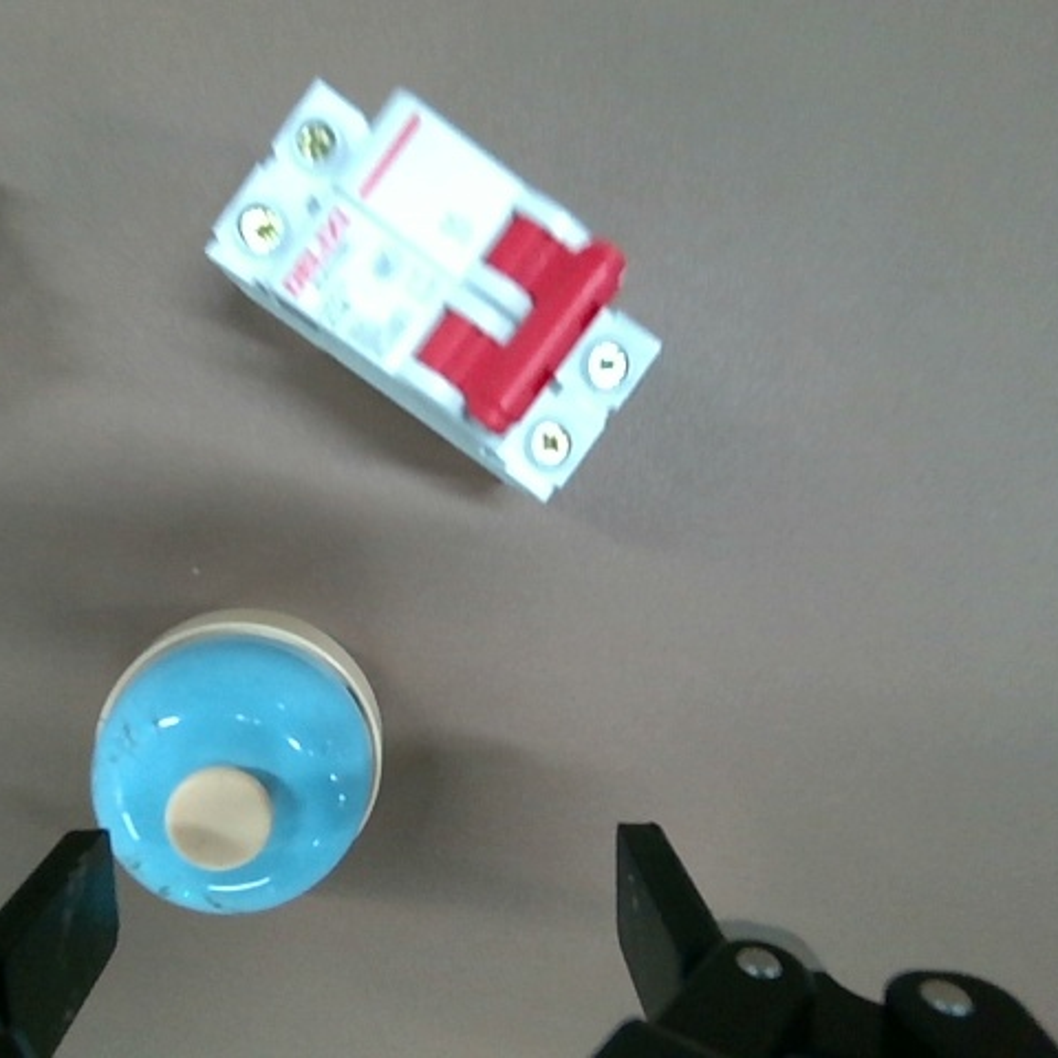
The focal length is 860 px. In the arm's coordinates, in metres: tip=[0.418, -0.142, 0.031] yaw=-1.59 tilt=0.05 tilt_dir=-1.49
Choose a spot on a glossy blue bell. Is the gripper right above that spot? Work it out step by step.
Glossy blue bell: at (234, 761)
Going straight down, the gripper lands at: (365, 816)
Offset right in the picture ~ -0.024 m
Offset up in the picture ~ 0.016 m
Picture right, in the arm's axes = (cos(yaw), sin(yaw)) = (cos(-1.59), sin(-1.59)) = (-0.019, -1.000)
Picture up, in the arm's axes = (-sin(yaw), cos(yaw)) = (1.000, -0.019)
Move = offset right * picture right + offset up * picture up = -0.024 * (-0.019, -1.000) + 0.016 * (1.000, -0.019) = (0.016, 0.024) m
Goal = tip + move = (0.418, -0.142) + (0.016, 0.024) = (0.434, -0.118) m
Length of the move = sqrt(0.016**2 + 0.024**2) = 0.029 m
Lined up (within 0.02 m)? 0.029 >= 0.02, so no
